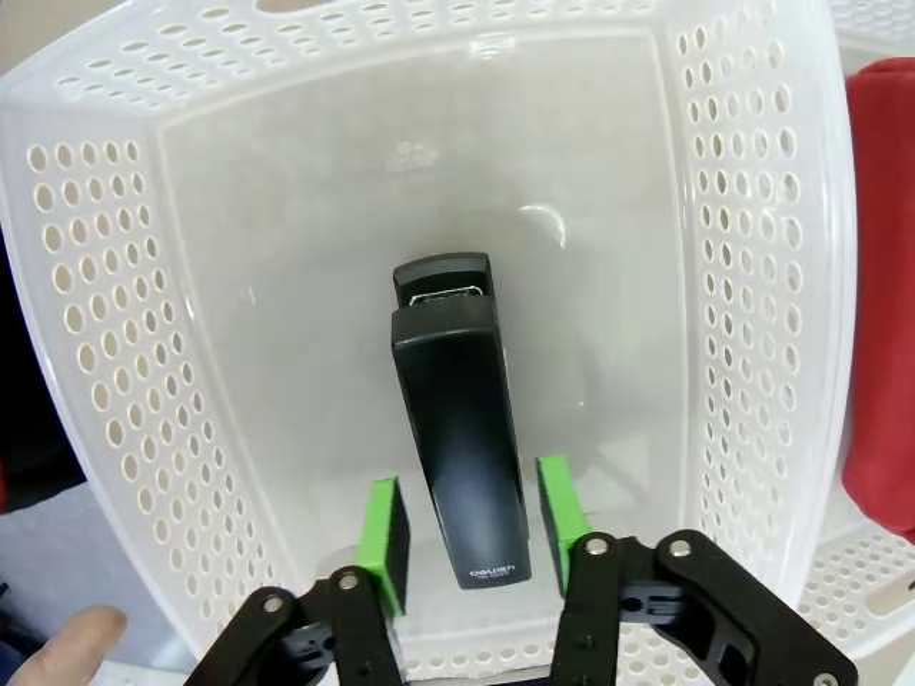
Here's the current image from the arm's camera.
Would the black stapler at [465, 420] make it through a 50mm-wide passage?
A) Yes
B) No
A)
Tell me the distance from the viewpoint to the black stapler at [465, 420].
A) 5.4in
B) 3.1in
A)
